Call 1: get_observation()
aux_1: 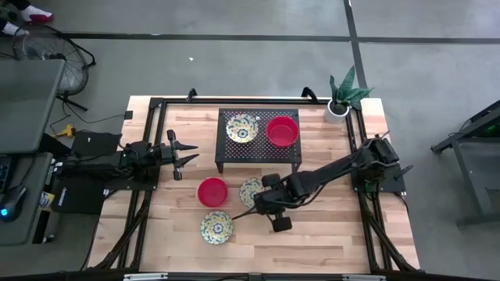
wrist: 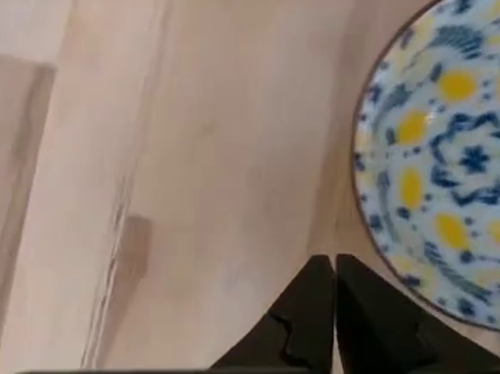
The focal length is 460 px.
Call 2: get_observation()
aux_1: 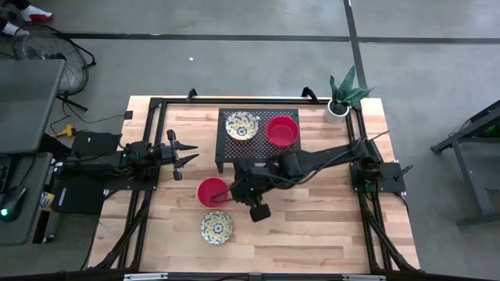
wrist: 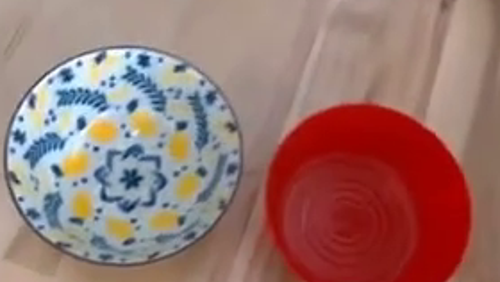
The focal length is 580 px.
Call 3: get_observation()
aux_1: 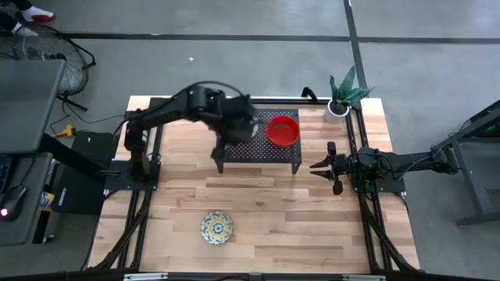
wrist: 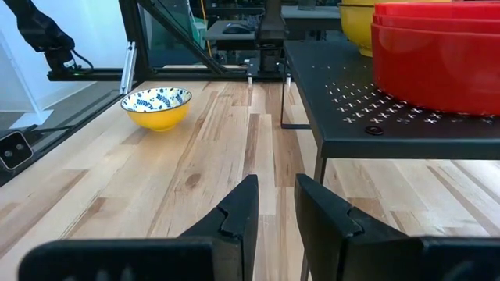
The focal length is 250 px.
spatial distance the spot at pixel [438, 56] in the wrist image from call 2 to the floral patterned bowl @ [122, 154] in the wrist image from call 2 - 23.2 centimetres
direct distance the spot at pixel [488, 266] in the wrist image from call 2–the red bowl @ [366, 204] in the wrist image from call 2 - 8.8 centimetres
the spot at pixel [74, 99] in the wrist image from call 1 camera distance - 21.3 centimetres
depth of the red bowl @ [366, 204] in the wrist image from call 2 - 36.4 centimetres
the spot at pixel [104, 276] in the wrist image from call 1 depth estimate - 21.3 centimetres
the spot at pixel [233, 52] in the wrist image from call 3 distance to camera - 114.3 centimetres
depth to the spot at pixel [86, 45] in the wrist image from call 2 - 38.8 centimetres
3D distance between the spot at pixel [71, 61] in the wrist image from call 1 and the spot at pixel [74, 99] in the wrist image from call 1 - 1.7 centimetres
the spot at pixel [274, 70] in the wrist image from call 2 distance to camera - 39.8 centimetres
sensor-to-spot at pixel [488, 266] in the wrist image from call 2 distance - 36.3 centimetres
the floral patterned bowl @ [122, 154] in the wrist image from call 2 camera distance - 34.6 centimetres
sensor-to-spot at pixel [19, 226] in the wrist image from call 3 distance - 27.8 centimetres
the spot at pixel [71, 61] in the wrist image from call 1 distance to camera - 21.3 centimetres
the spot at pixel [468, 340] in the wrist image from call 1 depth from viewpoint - 6.1 centimetres
